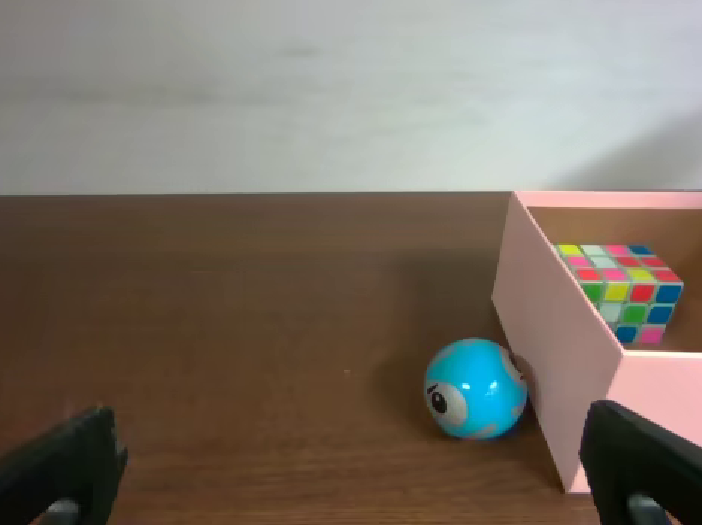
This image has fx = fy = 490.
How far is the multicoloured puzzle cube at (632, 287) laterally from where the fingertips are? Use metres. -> Best guess: 0.195 metres to the right.
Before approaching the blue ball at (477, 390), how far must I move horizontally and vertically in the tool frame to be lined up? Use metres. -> Go 0.066 metres to the right and 0.109 metres down.
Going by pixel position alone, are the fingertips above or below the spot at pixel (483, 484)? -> The fingertips appear above the spot at pixel (483, 484) in the photo.
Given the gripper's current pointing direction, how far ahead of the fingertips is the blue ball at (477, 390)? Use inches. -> Roughly 5.3 inches ahead of the tips.
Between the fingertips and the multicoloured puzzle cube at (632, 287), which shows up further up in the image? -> The multicoloured puzzle cube at (632, 287) is further up in the image.
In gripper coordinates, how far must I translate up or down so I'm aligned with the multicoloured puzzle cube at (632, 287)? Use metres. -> Shift 0.097 metres down.
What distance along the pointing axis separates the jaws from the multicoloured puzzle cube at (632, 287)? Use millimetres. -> The multicoloured puzzle cube at (632, 287): 228 millimetres.
